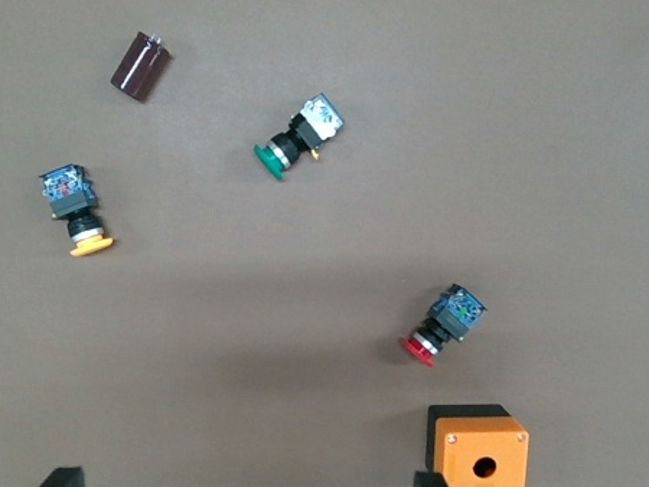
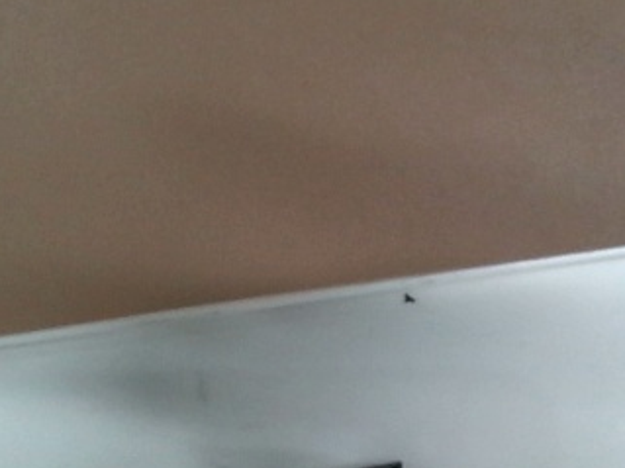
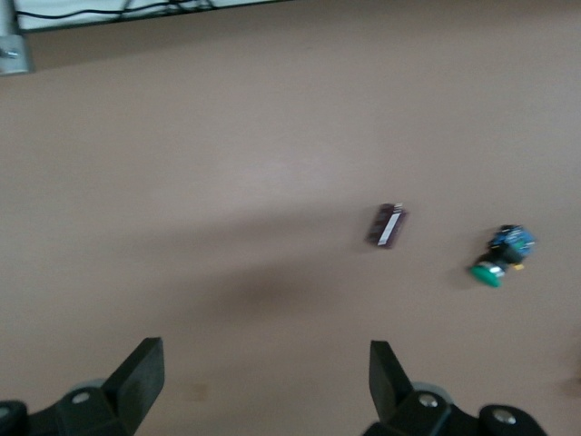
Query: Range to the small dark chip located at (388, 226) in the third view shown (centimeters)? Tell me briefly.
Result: It's roughly 42.1 centimeters from the lens.
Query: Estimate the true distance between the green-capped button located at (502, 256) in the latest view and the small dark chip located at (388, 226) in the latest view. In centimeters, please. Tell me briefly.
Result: ~15.1 centimeters
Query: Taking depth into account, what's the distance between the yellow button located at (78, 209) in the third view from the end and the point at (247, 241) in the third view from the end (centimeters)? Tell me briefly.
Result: Straight line: 15.4 centimeters.
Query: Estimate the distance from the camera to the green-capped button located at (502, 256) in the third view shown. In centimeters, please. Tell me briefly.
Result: 43.4 centimeters, roughly.
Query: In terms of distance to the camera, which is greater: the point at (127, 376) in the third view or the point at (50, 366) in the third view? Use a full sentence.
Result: The more distant is the point at (50, 366) in the third view.
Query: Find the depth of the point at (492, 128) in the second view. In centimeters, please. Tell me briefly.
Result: Somewhere near 35.7 centimeters.
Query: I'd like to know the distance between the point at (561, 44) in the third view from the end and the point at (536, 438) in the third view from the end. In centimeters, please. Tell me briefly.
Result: Straight line: 38.5 centimeters.
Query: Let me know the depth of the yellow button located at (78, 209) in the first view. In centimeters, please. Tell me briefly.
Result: It's 48.7 centimeters away.
